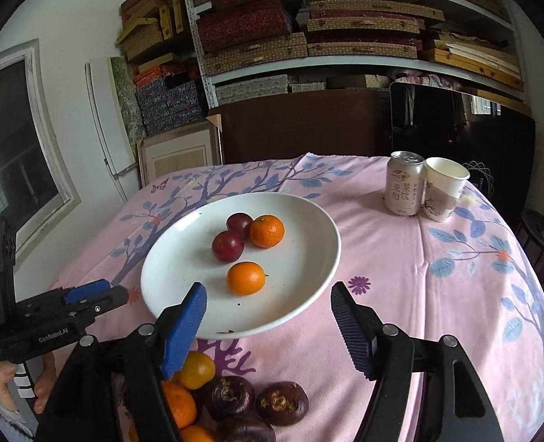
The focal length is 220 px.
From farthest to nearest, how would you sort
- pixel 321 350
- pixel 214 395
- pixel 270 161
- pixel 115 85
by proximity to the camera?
pixel 115 85 > pixel 270 161 > pixel 321 350 > pixel 214 395

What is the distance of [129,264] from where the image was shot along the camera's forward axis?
323mm

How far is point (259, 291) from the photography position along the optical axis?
241 millimetres

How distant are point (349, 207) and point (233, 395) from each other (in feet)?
1.022

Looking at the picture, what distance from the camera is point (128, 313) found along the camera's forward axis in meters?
0.237

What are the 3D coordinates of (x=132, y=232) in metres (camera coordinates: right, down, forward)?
(-0.298, 0.021, 0.409)

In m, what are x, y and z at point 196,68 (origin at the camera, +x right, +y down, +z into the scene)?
(-0.471, -0.973, 1.118)

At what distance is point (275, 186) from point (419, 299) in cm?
33.2

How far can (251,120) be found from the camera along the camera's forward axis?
1070mm

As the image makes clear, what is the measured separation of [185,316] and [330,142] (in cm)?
107.3

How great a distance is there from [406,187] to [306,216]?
0.158m

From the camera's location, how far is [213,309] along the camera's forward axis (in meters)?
0.226

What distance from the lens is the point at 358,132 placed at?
950mm

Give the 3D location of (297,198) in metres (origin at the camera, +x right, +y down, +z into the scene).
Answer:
(0.038, -0.034, 0.336)

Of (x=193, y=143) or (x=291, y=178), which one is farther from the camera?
(x=193, y=143)

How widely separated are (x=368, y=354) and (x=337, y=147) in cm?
107.4

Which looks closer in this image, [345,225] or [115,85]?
[345,225]

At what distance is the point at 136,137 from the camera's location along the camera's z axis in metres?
1.287

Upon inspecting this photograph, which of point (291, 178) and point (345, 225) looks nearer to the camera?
point (345, 225)

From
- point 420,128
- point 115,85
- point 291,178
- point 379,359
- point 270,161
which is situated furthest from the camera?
point 115,85

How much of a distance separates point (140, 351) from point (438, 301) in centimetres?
26.0

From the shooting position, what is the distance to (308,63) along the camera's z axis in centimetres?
85.3

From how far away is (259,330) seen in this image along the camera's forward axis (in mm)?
168
